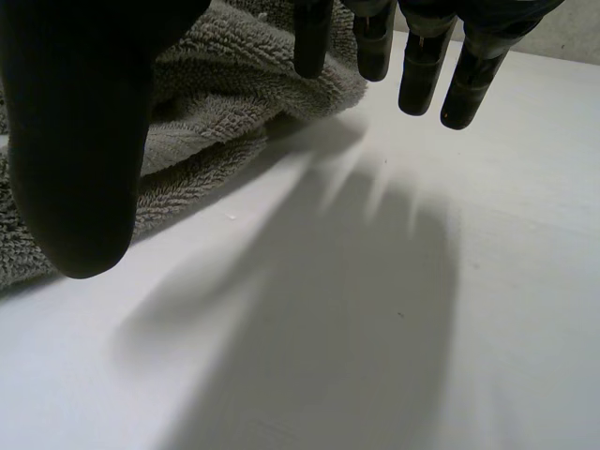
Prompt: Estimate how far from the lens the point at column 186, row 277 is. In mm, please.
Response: About 150 millimeters

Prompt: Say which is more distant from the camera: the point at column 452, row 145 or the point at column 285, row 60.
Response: The point at column 452, row 145

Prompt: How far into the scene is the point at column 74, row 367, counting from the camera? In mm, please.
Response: About 117 millimeters

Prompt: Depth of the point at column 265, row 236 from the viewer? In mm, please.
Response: About 174 millimeters

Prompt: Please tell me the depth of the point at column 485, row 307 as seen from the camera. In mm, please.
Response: About 148 millimeters

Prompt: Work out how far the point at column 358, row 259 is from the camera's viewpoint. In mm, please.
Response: About 166 millimeters

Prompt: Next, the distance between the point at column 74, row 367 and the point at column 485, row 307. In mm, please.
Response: About 151 millimeters

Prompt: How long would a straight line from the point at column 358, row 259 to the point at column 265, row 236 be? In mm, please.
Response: About 44 millimeters

